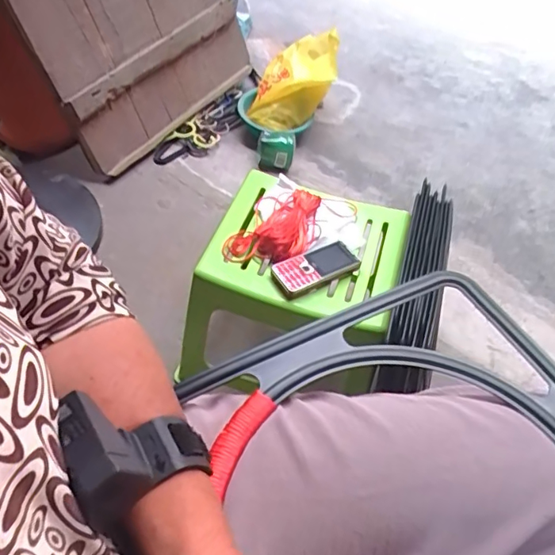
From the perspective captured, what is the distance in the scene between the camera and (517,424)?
1.157ft

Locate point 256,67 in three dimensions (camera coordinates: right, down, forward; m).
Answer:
(-0.069, -0.688, 1.724)

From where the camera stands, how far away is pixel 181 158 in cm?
141.2

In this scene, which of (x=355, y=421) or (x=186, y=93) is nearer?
(x=355, y=421)

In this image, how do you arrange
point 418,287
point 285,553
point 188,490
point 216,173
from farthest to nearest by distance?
point 216,173, point 418,287, point 285,553, point 188,490

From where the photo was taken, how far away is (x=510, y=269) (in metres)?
1.230

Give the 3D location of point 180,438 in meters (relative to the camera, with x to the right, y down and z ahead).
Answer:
(-0.054, 0.089, 0.291)

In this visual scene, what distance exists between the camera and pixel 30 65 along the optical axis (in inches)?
44.87

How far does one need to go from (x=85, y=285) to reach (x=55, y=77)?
94.7cm

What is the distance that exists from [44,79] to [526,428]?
3.765ft

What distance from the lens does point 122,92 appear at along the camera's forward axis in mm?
1238

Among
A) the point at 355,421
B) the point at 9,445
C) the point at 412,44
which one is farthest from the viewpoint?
the point at 412,44

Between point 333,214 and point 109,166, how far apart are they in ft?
2.155

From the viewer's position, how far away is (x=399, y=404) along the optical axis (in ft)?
1.213

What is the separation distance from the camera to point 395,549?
32.4 cm

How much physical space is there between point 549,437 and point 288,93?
1.313m

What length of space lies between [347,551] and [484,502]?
0.090 meters

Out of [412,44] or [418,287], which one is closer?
[418,287]

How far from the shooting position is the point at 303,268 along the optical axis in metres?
0.756

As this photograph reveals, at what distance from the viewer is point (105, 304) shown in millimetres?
341

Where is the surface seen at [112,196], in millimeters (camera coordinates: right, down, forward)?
(-403, -198, 1282)

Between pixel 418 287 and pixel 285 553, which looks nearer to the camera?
pixel 285 553

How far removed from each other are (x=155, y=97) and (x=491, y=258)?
931 mm
